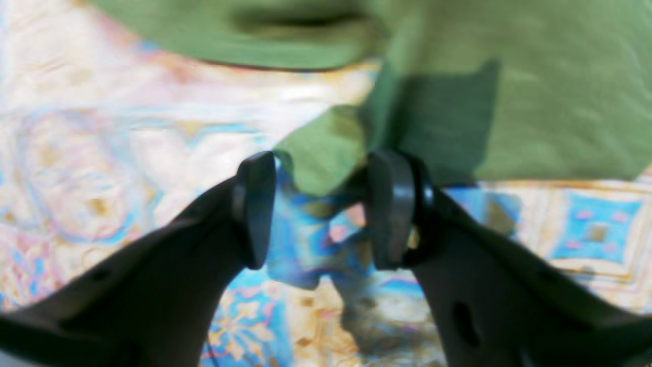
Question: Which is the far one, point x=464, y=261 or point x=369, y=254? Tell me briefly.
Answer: Point x=369, y=254.

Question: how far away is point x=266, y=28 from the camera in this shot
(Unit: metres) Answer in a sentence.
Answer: It's 0.112 meters away.

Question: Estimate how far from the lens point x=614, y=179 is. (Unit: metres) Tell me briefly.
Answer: Somewhere near 0.100 meters.

